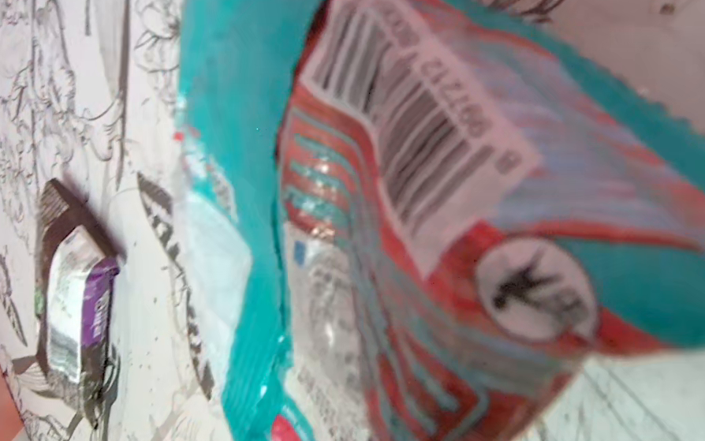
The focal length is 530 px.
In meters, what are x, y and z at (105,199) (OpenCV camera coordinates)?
(-0.114, -0.011, 0.258)

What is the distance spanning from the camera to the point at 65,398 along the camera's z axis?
0.308 m

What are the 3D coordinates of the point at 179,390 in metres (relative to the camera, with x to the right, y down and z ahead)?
(-0.076, 0.069, 0.254)

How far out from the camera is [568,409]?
0.123m

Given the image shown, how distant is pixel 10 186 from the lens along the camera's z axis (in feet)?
1.121

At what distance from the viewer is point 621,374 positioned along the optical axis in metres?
0.112

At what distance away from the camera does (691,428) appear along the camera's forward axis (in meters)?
0.106

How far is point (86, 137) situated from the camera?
0.840ft

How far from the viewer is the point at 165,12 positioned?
0.190 meters

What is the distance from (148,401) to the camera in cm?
27.9

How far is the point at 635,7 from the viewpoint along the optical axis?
91 millimetres
